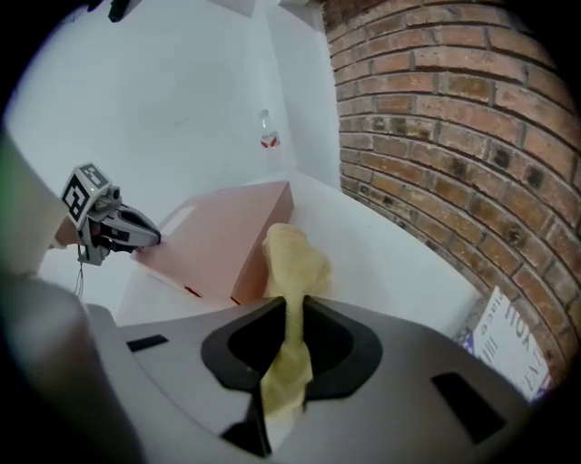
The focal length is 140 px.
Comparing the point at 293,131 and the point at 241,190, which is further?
the point at 293,131

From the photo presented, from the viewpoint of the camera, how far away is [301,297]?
10.0 cm

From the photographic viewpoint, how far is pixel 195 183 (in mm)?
493

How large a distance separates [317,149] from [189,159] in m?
0.51

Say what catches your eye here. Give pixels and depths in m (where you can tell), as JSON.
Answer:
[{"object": "brick wall", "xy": [435, 136]}, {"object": "cloth", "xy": [296, 257], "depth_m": 0.113}]

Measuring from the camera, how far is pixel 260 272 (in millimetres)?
153

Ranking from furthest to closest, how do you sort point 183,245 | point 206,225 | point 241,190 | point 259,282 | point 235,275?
point 241,190 > point 206,225 > point 183,245 > point 259,282 > point 235,275

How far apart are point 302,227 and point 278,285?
14.8 centimetres

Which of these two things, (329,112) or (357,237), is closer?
(357,237)

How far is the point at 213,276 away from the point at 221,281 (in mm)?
13

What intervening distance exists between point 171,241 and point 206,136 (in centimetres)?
46.4

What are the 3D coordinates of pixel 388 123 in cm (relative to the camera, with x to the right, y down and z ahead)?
(26.1, -29.3, 27.4)

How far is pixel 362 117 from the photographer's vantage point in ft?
1.10

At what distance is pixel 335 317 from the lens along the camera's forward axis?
7.0 centimetres

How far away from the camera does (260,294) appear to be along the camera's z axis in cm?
15.3

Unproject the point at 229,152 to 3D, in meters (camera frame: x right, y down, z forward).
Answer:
(-0.262, -0.317, 0.488)

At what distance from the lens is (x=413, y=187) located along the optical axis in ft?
0.98

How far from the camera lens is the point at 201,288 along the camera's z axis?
11.7 centimetres
